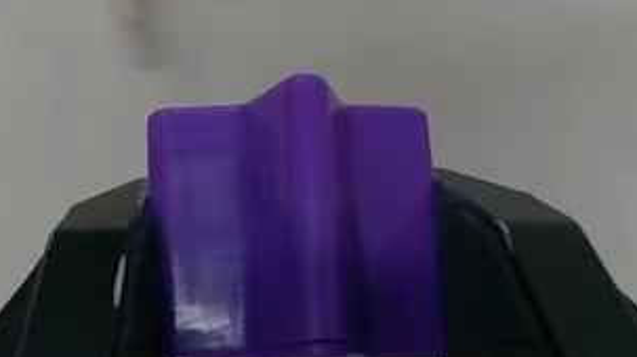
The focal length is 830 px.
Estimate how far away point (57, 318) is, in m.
0.07
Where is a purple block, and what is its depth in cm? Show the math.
Pixel: (293, 192)
Edges: (158, 228), (433, 212)
Apparent size = √((433 − 158)² + (228 − 212)²) = 275 px
Real size ≈ 2.9 cm
Distance from the camera = focal length × real size ÷ apparent size = 830 × 2.9 ÷ 275 = 8.8 cm
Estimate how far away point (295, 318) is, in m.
0.08
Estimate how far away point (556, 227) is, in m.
0.07
